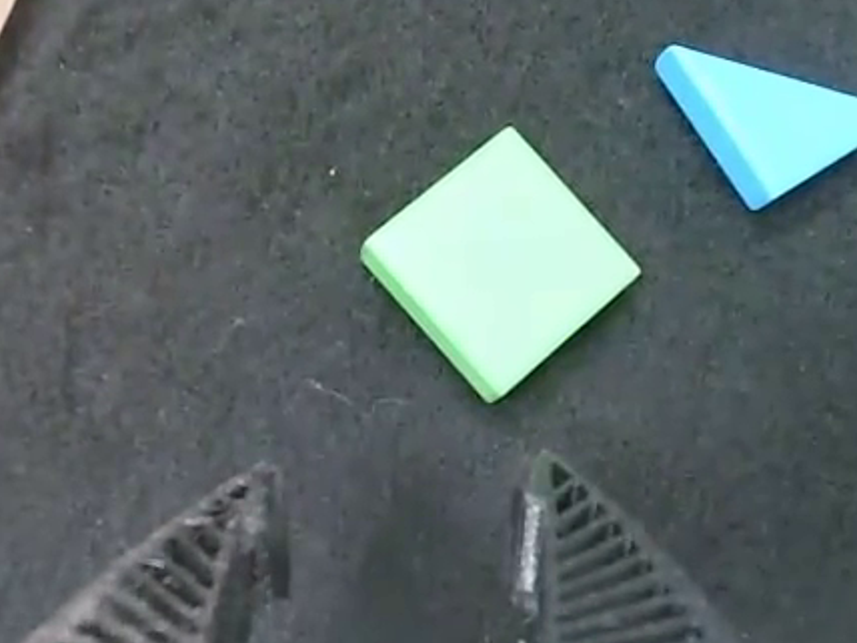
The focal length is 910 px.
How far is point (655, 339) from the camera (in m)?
0.167
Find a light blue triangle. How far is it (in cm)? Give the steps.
Position in the image: (773, 107)
Edge pixels: (745, 206), (783, 77)
Size in the image = √((783 − 745)² + (206 − 77)²) = 134 px
True size ≈ 2.5 cm
Depth = focal length × true size / size in the image = 910 × 2.5 / 134 = 17.0 cm
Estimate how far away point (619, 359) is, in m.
0.166
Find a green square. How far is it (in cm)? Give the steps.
Position in the image: (499, 263)
Edge pixels: (431, 186), (566, 339)
Size in the image = √((566 − 431)² + (339 − 186)²) = 204 px
True size ≈ 3.5 cm
Depth = focal length × true size / size in the image = 910 × 3.5 / 204 = 15.6 cm
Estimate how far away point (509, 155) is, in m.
0.160
